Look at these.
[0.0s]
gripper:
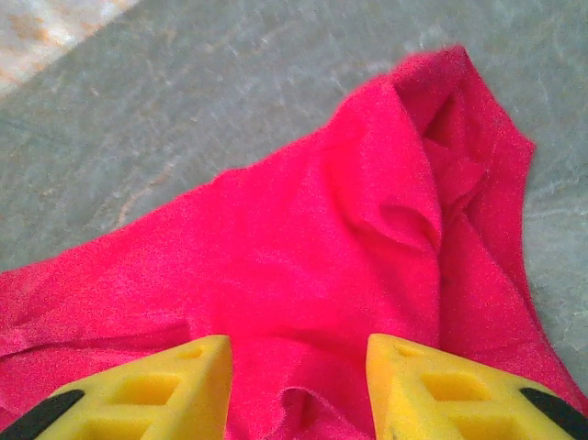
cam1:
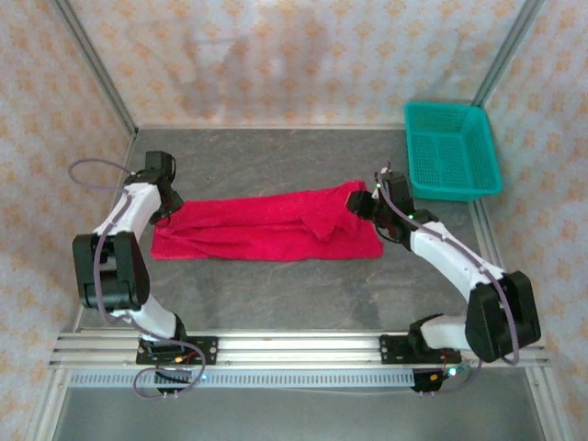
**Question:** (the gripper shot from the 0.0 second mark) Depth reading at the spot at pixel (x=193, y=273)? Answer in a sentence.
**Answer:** From the lens, the spot at pixel (x=193, y=273) is about 269 millimetres away.

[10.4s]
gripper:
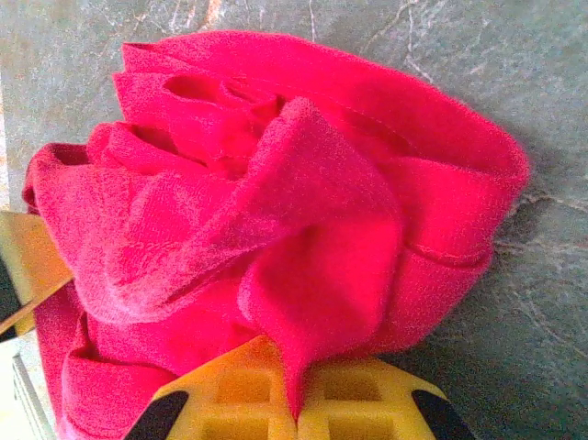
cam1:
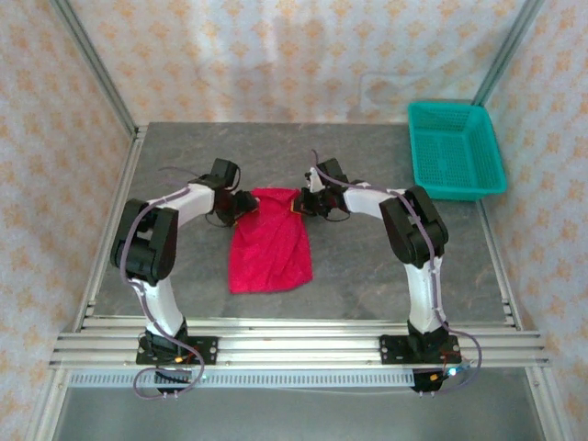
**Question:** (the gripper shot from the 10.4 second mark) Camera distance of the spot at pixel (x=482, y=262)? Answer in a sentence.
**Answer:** The spot at pixel (x=482, y=262) appears at a camera distance of 69 millimetres.

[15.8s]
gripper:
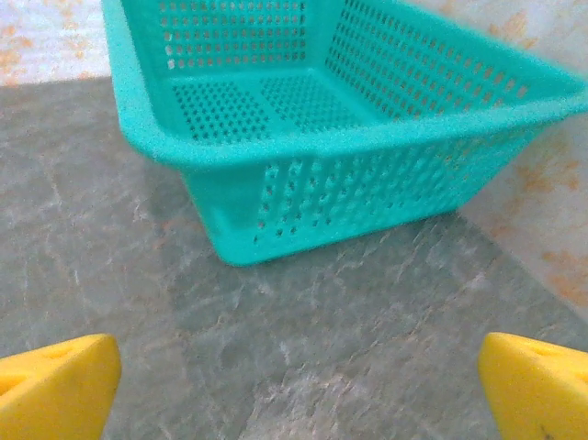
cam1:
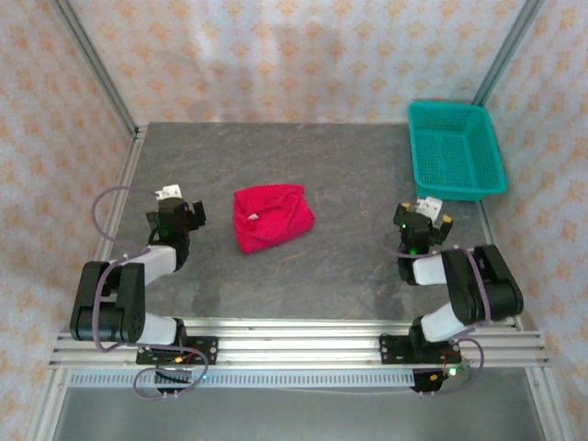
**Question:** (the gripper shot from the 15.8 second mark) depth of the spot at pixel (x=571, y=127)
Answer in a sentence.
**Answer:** Relative to the camera, the spot at pixel (x=571, y=127) sits at a depth of 251 millimetres.

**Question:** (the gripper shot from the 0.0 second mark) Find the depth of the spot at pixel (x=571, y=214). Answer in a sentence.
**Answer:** Looking through the camera, the spot at pixel (x=571, y=214) is about 175 millimetres away.

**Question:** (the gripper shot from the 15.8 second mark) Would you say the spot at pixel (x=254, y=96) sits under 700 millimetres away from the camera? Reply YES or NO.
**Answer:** YES

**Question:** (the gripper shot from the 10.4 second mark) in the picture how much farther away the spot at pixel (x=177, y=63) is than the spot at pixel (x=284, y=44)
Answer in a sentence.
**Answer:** The depth offset of the spot at pixel (x=177, y=63) relative to the spot at pixel (x=284, y=44) is 27 millimetres.

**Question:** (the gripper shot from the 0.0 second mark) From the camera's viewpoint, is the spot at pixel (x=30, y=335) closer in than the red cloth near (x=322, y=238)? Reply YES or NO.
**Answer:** NO

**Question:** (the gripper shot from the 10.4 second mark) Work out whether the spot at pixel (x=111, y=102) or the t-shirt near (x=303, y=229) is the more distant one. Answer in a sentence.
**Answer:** Depth comparison of the spot at pixel (x=111, y=102) and the t-shirt near (x=303, y=229): the farther is the spot at pixel (x=111, y=102).

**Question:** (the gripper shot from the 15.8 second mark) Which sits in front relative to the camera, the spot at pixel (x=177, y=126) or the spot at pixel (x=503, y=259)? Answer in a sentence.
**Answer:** Weighing the spot at pixel (x=177, y=126) against the spot at pixel (x=503, y=259) for camera distance, the nearer is the spot at pixel (x=503, y=259).

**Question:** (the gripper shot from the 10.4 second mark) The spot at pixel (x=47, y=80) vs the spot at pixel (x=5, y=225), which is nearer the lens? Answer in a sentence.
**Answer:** Looking at the spot at pixel (x=47, y=80) and the spot at pixel (x=5, y=225), what sits nearer the lens is the spot at pixel (x=5, y=225).

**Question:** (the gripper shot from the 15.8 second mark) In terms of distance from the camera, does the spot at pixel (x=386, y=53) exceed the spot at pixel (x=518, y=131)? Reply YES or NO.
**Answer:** YES

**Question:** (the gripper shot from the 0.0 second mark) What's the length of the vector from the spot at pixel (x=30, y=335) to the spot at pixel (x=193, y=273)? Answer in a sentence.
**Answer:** The Euclidean distance from the spot at pixel (x=30, y=335) to the spot at pixel (x=193, y=273) measures 225 millimetres.

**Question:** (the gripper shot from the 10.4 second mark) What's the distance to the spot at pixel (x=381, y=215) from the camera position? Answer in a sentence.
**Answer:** Along the camera's viewing axis, the spot at pixel (x=381, y=215) is 70 millimetres out.

